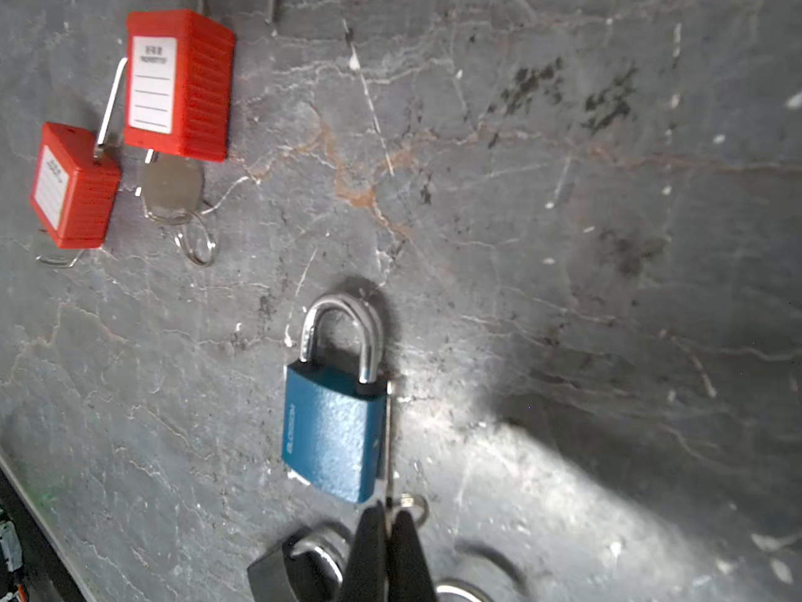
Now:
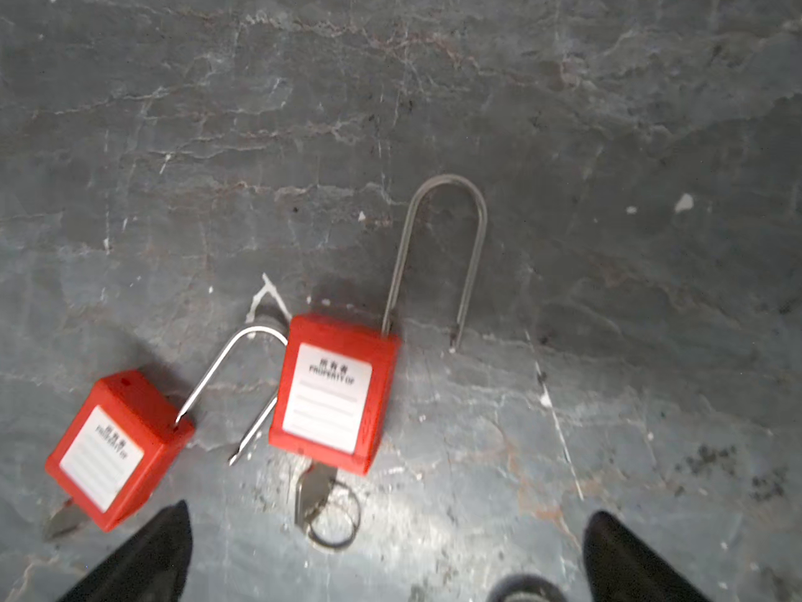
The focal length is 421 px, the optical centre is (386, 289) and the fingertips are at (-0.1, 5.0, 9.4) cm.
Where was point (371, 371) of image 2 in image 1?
[176, 45]
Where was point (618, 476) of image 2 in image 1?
[427, 136]
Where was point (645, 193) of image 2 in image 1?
out of view
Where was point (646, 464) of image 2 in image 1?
[455, 113]
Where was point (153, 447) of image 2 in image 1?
[72, 170]
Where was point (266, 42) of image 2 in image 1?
out of view
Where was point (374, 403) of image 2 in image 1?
[183, 79]
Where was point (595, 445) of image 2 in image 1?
[402, 103]
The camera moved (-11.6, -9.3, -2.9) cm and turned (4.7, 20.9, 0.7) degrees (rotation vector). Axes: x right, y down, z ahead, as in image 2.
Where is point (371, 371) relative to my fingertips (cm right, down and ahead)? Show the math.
Match in image 1: (176, 45)
Lens distortion: small
Without the rotation = (176, 45) rotated by (-4.7, -20.9, -0.7) degrees = (-56, 27)
Disparity in x = -56 - 371 = -427 px
Pixels from centre = -56 - 386 = -442 px
Depth = (focal length × move right - pixels from centre × move ahead) / disparity = (421 × (-11.6) - (-442) × (-2.9)) / (-427) = (-4883.6 - 1281.8) / (-427) = -6165.4 / (-427) = 14.4 cm
Right of the camera ≈ -0.5 cm
Down from the camera ≈ 2.6 cm
Offset = (right, down, depth) - fingertips = (-0.5, 2.6, 14.4) - (-0.1, 5.0, 9.4) = (-0.4, -2.4, 5.0) cm
Would closing now pinch that exact spot? no
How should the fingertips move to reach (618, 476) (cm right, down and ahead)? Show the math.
Match in image 1: (427, 136)
Lens distortion: small
Without the rotation = (427, 136) rotated by (-4.7, -20.9, -0.7) degrees = (270, 171)
Disparity in x = 270 - 618 = -348 px
Pixels from centre = 270 - 386 = -116 px
Depth = (focal length × move right - pixels from centre × move ahead) / disparity = (421 × (-11.6) - (-116) × (-2.9)) / (-348) = (-4883.6 - 336.4) / (-348) = -5220 / (-348) = 15.0 cm
Right of the camera ≈ 8.3 cm
Down from the camera ≈ 6.2 cm
Offset = (right, down, depth) - fingertips = (8.3, 6.2, 15.0) - (-0.1, 5.0, 9.4) = (8.4, 1.2, 5.6) cm
Would closing now pinch that exact spot? no
